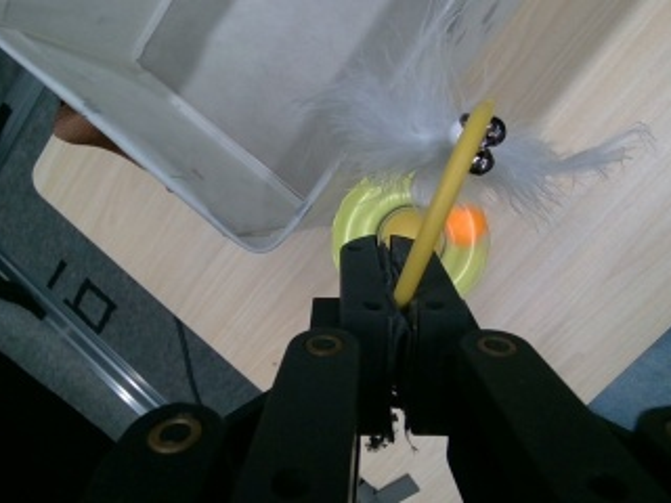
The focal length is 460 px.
Q1. Please report the distance between the lens and the spot at [219, 89]. Answer in cm. Just the number.
A1. 45.4

Q2. Which is more close to camera, the spot at [204, 177] or the box at pixel [217, 107]?
A2. spot at [204, 177]

Q3. depth from camera for the spot at [403, 34]
Answer in cm. Just the number.
A3. 40.8

Q4. Where along the depth axis is the spot at [51, 80], counting from the camera, in cm? Just the number.
A4. 28.0

